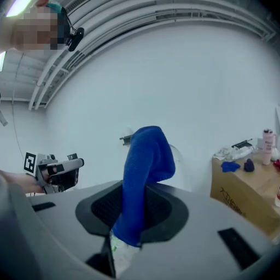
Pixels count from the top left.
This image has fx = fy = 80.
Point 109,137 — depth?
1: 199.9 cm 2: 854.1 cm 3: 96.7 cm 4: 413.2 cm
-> 3
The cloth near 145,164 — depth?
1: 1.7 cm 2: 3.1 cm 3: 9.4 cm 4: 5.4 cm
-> 3
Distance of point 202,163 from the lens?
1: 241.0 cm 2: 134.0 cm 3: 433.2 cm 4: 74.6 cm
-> 4
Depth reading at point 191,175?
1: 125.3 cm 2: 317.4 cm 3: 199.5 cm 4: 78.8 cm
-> 4
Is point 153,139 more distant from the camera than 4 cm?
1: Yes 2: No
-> 1
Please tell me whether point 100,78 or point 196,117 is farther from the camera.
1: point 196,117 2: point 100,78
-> 2
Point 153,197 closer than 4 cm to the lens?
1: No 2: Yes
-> 1
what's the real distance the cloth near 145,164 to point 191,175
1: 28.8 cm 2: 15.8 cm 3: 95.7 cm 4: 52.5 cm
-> 3
